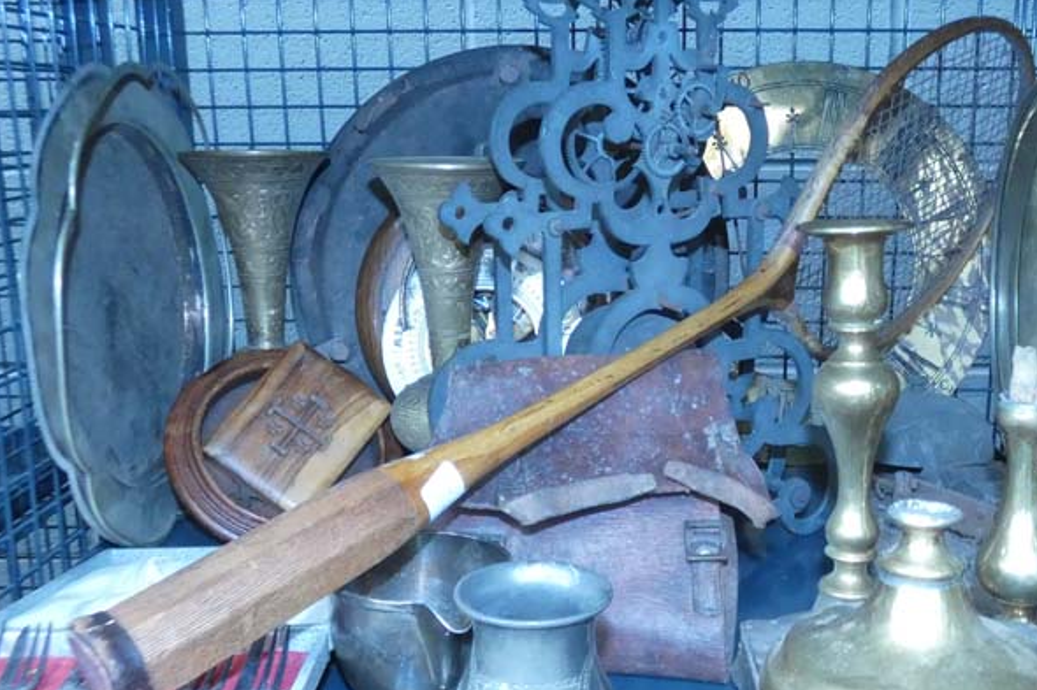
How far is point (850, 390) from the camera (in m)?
0.957
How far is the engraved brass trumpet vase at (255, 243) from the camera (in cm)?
134.1
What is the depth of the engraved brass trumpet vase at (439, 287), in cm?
124.5
